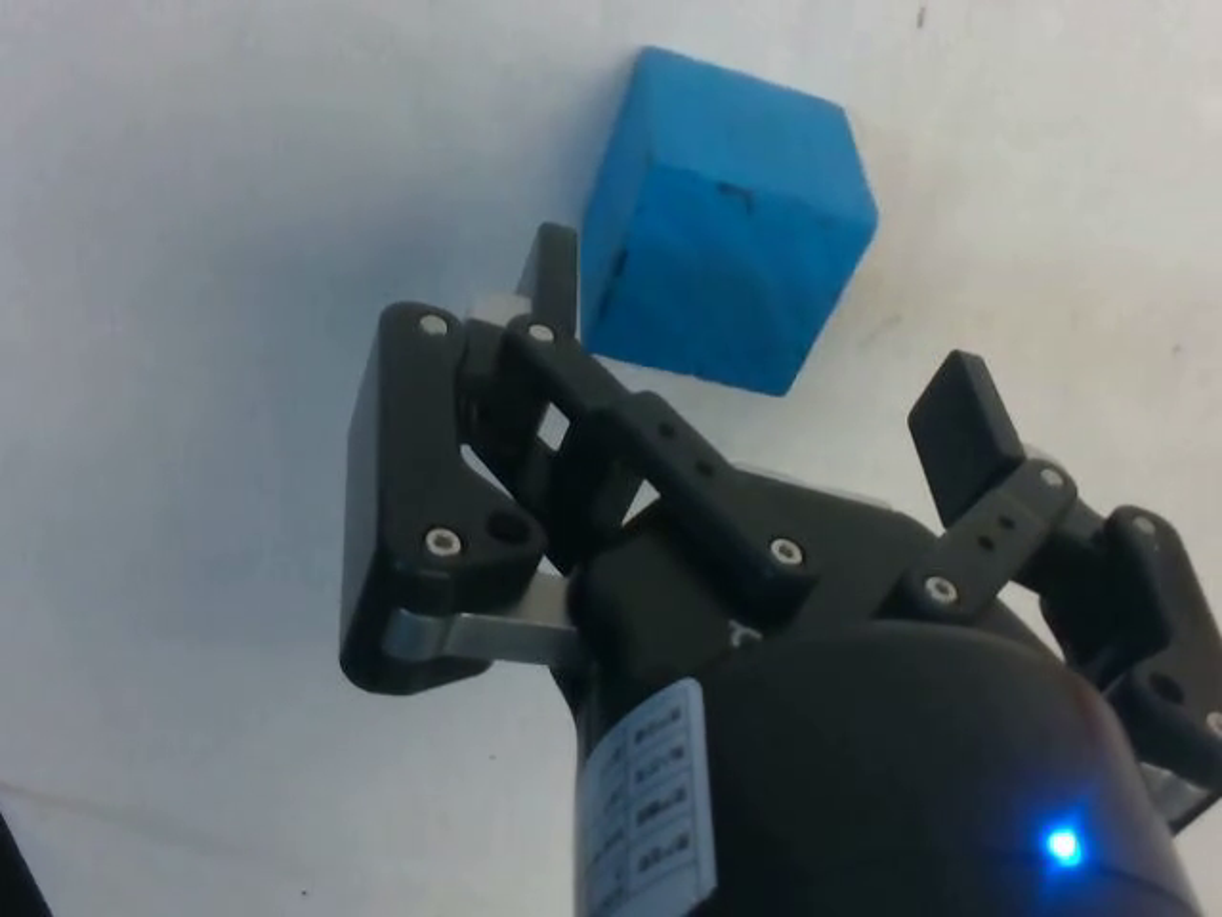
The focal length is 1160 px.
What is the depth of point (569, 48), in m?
0.261
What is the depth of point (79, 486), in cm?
35.6
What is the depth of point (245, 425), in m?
0.339
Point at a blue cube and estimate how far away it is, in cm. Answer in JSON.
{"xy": [732, 214], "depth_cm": 23.0}
